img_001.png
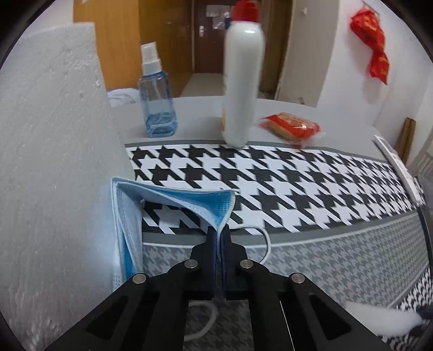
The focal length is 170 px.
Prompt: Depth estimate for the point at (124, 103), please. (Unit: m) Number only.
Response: 0.868

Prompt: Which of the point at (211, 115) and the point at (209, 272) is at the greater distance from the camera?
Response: point at (211, 115)

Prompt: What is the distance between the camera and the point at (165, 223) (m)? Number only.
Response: 0.135

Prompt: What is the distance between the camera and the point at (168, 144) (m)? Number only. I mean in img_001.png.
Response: 0.201

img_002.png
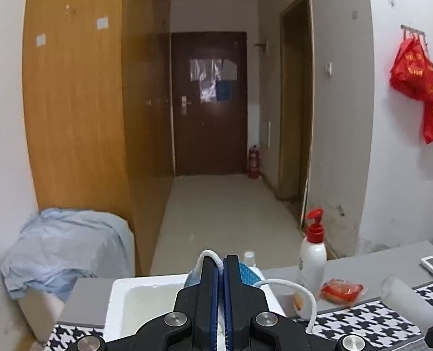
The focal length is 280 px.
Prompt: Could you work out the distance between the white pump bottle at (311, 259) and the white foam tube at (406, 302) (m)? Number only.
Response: 0.276

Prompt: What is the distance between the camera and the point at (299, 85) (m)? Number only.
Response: 2.671

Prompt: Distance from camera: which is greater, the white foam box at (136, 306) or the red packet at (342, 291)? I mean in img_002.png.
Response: red packet

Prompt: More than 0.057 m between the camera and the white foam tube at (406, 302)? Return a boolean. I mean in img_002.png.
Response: true

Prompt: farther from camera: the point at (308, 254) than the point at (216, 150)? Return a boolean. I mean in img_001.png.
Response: false

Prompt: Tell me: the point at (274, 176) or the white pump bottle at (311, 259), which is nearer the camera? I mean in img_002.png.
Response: white pump bottle at (311, 259)

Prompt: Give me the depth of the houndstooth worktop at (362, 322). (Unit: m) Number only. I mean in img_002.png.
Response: 0.396

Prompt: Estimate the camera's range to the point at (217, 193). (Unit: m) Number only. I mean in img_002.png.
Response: 3.259

